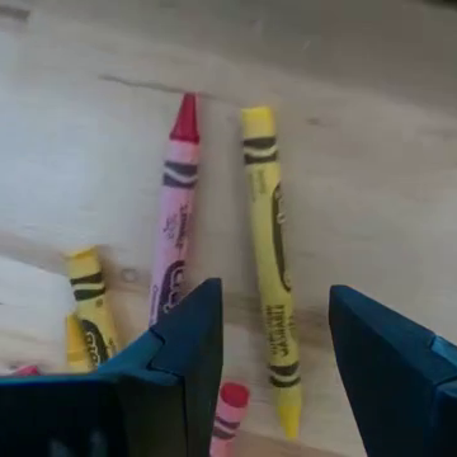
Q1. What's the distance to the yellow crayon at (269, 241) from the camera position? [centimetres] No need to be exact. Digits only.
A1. 11

